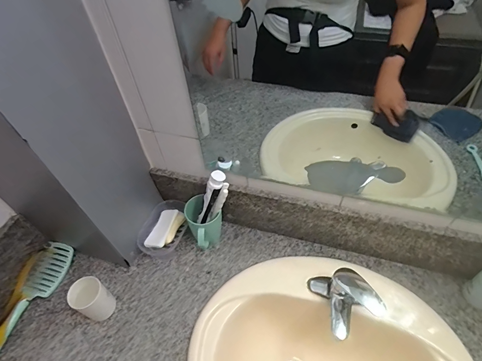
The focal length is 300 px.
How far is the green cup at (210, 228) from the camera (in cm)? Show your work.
Endpoints: (196, 195), (214, 246)
Real size: about 12.8 cm
Size in pixels = sqrt((214 - 196)^2 + (246 - 195)^2) = 54 px
Depth = focal length * real size / size in pixels = 300 * 12.8 / 54 = 71.1 cm
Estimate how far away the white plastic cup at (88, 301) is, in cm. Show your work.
Endpoints: (74, 282), (109, 317)
Real size: about 10.1 cm
Size in pixels = sqrt((109 - 74)^2 + (317 - 282)^2) = 49 px
Depth = focal length * real size / size in pixels = 300 * 10.1 / 49 = 61.8 cm
